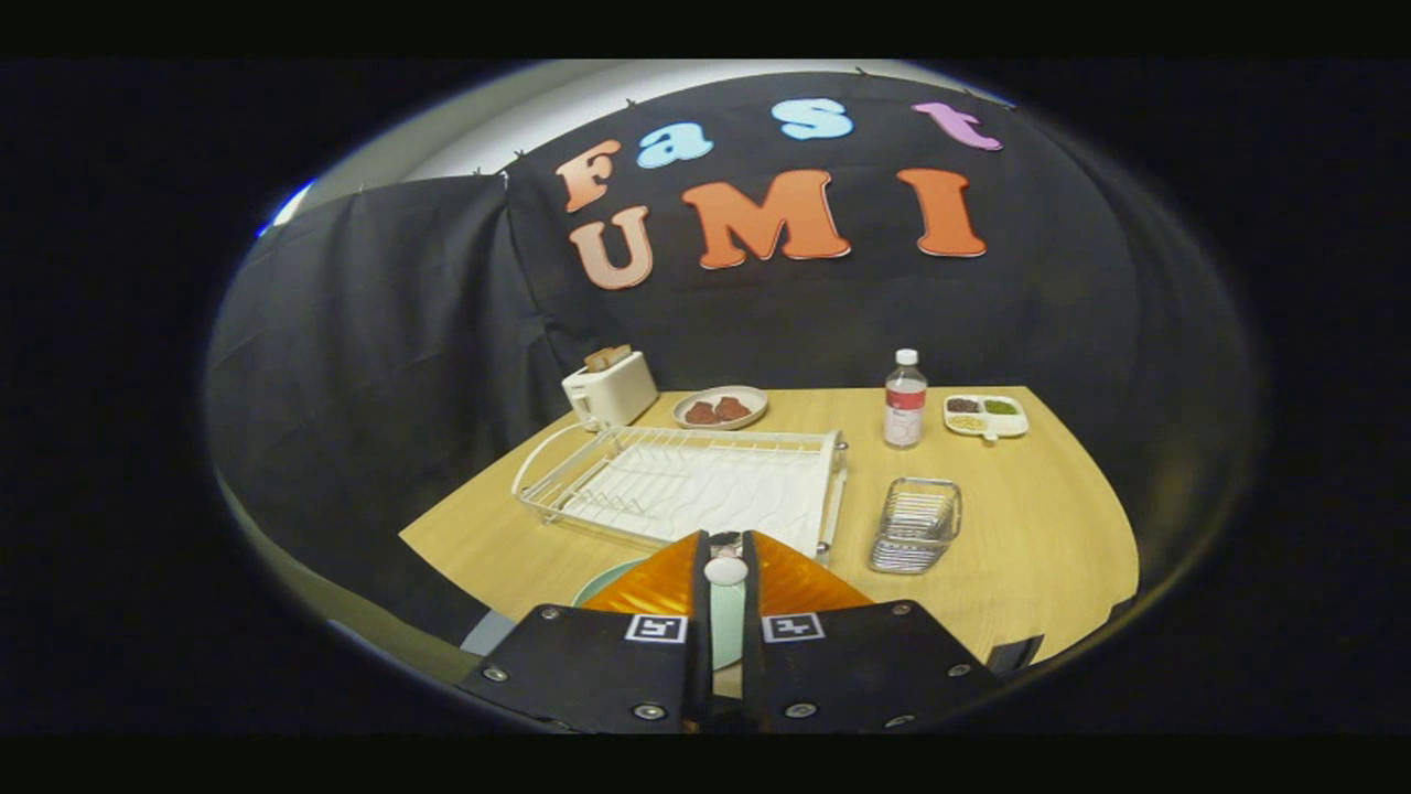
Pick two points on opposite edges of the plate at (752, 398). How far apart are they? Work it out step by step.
Physical size ≈ 19.5 cm
Opposite edges: (675, 407), (766, 407)
Apparent size = 766 − 675 = 91 px
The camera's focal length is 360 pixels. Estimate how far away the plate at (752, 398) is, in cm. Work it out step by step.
Depth = focal length × physical size / apparent size = 360 × 19.5 / 91 = 77.1 cm
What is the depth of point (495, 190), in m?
0.772
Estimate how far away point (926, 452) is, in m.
0.476
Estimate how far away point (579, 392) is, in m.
0.693
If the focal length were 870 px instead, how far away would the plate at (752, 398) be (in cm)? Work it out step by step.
Depth = focal length × physical size / apparent size = 870 × 19.5 / 91 = 186.4 cm
